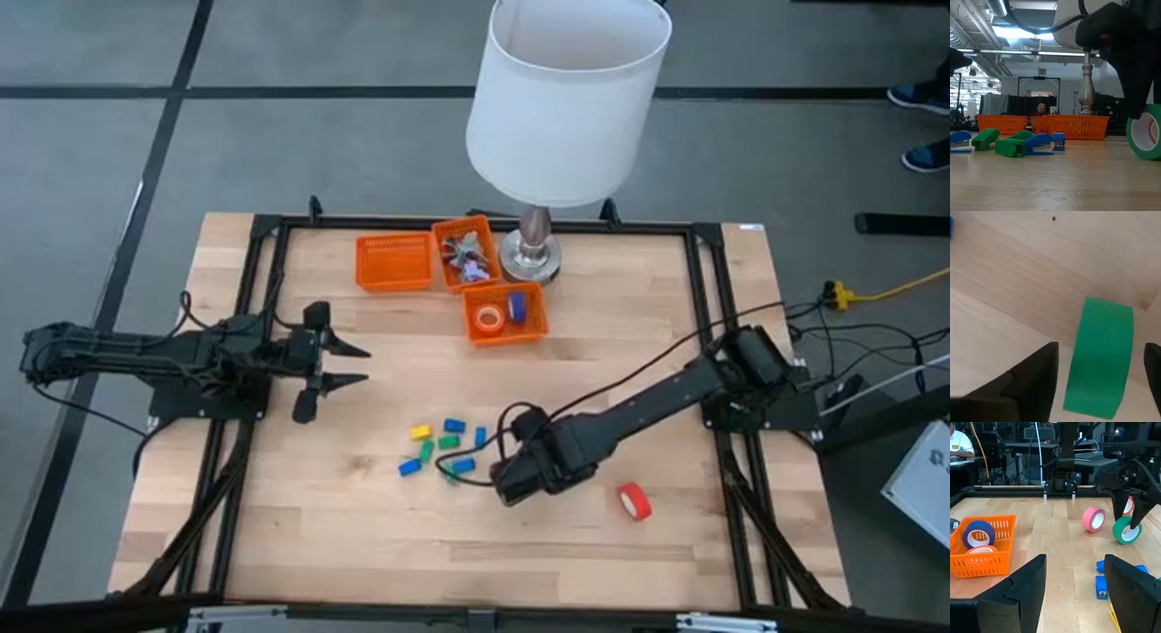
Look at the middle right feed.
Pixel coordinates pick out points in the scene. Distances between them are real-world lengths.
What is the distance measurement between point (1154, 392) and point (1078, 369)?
0.113 ft

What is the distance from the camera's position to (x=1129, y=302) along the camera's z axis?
5.57 inches

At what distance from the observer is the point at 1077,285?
5.67 inches

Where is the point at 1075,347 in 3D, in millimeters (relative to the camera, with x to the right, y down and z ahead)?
(8, 13, 93)

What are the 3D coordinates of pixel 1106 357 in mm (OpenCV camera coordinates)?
(21, 17, 90)

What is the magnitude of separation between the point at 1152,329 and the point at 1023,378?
0.105 meters

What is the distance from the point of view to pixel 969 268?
152 millimetres

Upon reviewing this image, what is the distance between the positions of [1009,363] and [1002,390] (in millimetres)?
103

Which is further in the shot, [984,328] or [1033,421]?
[984,328]

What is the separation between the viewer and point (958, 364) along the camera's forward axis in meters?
0.171

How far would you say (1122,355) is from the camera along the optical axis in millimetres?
90

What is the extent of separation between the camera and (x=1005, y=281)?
0.150 m

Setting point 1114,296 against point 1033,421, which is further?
point 1114,296

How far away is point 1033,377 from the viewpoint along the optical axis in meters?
0.070

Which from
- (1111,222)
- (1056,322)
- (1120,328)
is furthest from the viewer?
(1056,322)

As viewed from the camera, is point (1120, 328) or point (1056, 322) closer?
point (1120, 328)

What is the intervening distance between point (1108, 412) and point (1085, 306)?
0.049 meters

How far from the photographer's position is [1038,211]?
0.137 m

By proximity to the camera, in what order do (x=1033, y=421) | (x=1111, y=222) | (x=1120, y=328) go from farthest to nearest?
1. (x=1111, y=222)
2. (x=1120, y=328)
3. (x=1033, y=421)

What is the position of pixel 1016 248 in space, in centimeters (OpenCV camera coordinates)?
(-2.4, -4.2, 14.4)

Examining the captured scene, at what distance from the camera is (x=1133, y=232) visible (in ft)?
0.430

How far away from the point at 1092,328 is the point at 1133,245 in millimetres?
69

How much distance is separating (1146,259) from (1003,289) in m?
0.092
